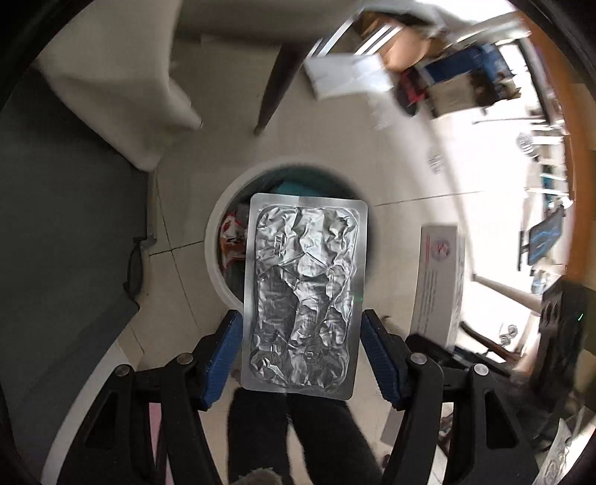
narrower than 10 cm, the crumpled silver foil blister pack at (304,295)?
Yes.

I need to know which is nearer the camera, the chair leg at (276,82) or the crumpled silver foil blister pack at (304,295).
The crumpled silver foil blister pack.

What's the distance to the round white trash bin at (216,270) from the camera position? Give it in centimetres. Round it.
28 cm.

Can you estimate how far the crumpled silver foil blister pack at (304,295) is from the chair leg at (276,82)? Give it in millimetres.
251 mm.

